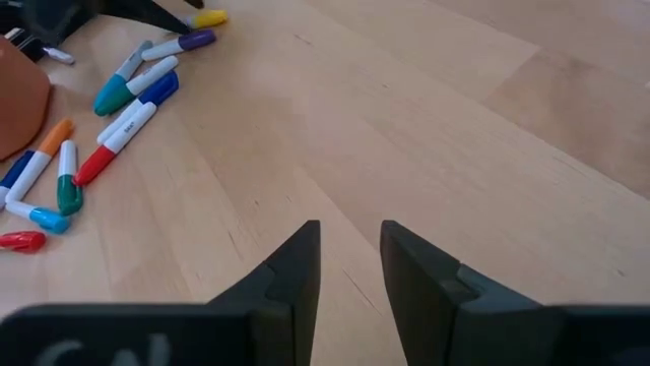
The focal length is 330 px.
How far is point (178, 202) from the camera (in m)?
0.217
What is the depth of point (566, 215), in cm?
13.5
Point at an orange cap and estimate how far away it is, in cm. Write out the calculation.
Position in the image: (59, 132)
Endpoints: (45, 151), (70, 119)
Size in the image = √((70 - 45)² + (151 - 119)²) = 41 px
Real size ≈ 3.6 cm
Distance from the camera = focal length × real size / size in the image = 330 × 3.6 / 41 = 29.0 cm
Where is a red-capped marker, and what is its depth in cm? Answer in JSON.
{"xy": [23, 242], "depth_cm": 24.0}
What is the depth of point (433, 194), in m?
0.160
